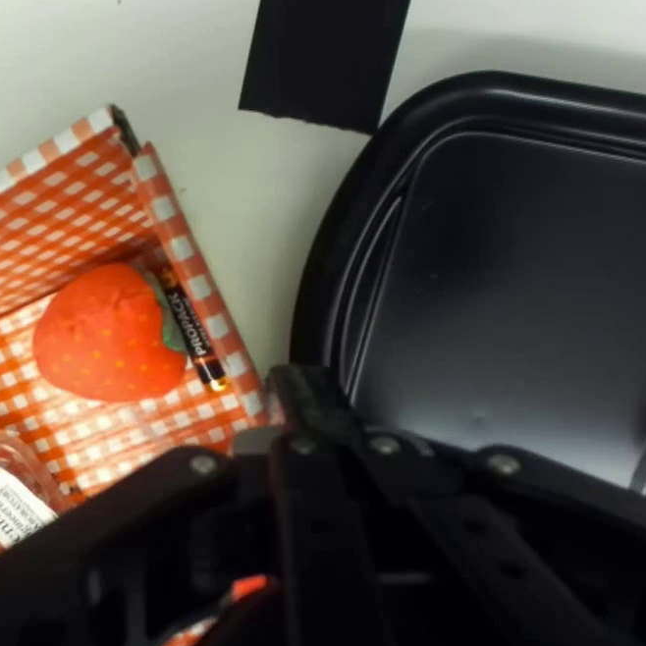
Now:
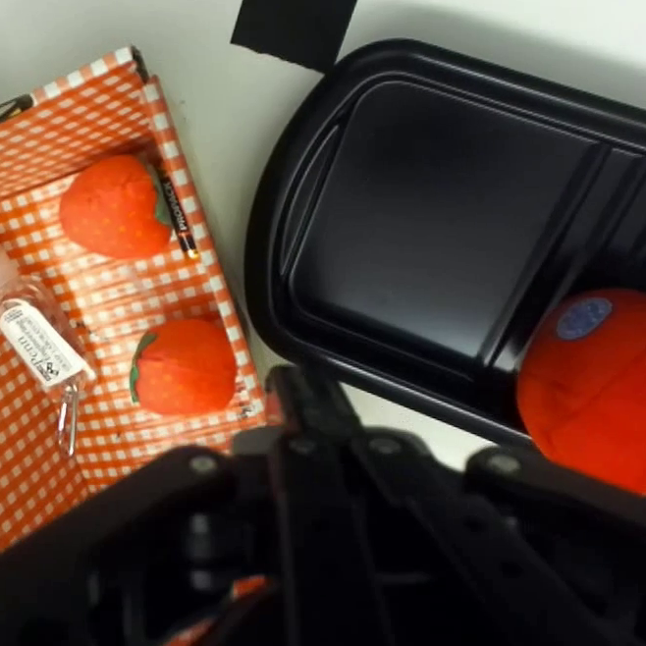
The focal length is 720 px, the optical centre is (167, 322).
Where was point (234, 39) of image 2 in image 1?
[243, 104]
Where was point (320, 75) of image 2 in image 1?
[365, 137]
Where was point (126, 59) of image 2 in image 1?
[104, 125]
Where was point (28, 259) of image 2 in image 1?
[1, 409]
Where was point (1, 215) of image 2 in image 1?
out of view
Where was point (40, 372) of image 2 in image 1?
hidden
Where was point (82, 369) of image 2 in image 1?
hidden
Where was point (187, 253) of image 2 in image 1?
[208, 385]
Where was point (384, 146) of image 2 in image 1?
[461, 221]
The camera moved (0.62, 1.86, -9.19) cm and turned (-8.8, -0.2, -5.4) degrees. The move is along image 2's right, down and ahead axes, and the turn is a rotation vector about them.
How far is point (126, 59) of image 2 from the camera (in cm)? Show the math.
Match in image 1: (104, 125)
Lens distortion: small
With the camera's turn undone = (104, 125) rotated by (8.8, 0.2, 5.4) degrees = (128, -5)
Parallax in y = -5 − 59 = -64 px
Pixels from centre = -5 − 322 = -327 px
Depth = (focal length × move down − pixels from centre × move ahead) ÷ parallax = (720 × 1.86 − (-327) × (-9.19)) ÷ (-64) = (1339.2 − 3005.13) ÷ (-64) = -1665.93 ÷ (-64) = 26.0 cm
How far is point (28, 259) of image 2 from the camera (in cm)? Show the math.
Match in image 1: (1, 409)
Lens distortion: small
With the camera's turn undone = (1, 409) rotated by (8.8, 0.2, 5.4) degrees = (2, 282)
Parallax in x = 2 − 28 = -26 px
Pixels from centre = 2 − 167 = -165 px
Depth = (focal length × move right − pixels from centre × move ahead) ÷ parallax = (720 × 0.62 − (-165) × (-9.19)) ÷ (-26) = (446.4 − 1516.35) ÷ (-26) = -1069.95 ÷ (-26) = 41.2 cm
